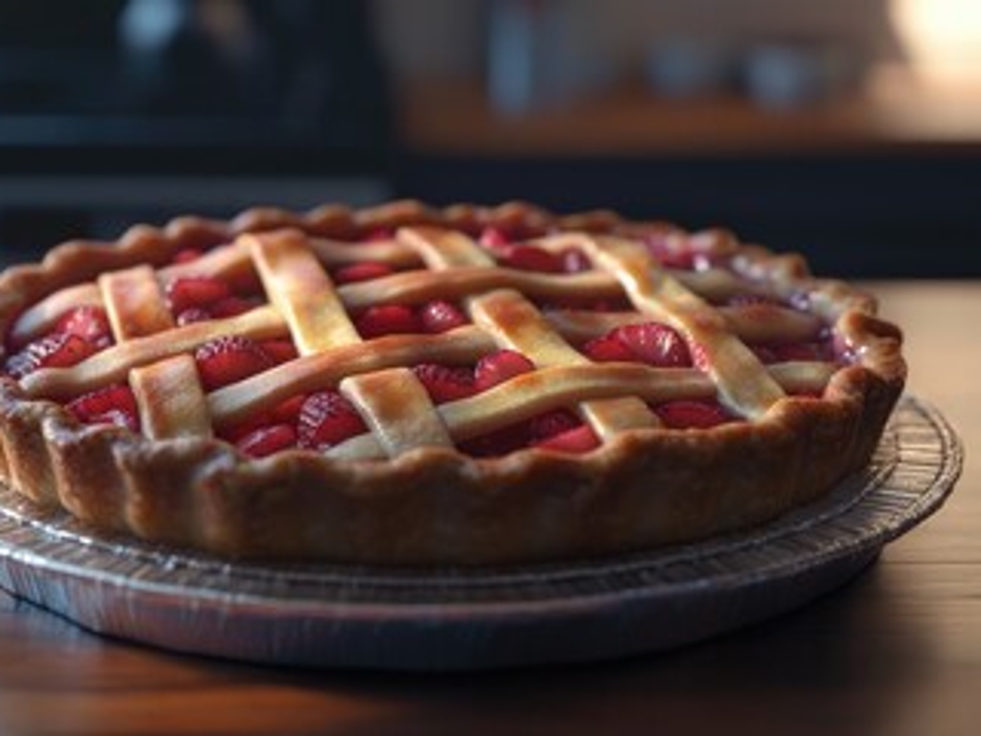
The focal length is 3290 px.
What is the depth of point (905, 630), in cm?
78.3
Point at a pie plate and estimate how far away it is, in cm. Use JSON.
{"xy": [412, 599], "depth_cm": 76.4}
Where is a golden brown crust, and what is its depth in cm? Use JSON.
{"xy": [415, 479], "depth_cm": 77.2}
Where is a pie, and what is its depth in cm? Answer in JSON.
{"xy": [415, 387], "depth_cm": 81.8}
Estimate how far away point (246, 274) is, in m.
0.93
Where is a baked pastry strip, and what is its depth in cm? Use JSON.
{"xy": [335, 332], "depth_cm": 86.5}
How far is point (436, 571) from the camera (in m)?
0.78
